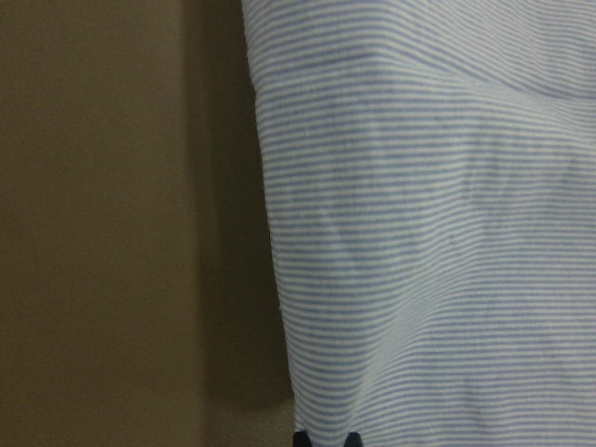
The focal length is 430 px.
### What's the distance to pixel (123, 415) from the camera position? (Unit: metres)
0.145 m

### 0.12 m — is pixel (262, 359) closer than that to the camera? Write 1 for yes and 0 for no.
0

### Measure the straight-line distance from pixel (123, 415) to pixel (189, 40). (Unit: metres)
0.129 m

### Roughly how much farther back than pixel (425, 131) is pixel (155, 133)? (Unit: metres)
0.025 m

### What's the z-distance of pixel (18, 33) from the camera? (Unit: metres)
0.129 m

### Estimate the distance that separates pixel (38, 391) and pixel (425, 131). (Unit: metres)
0.142 m

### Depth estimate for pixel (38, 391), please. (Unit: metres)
0.136 m

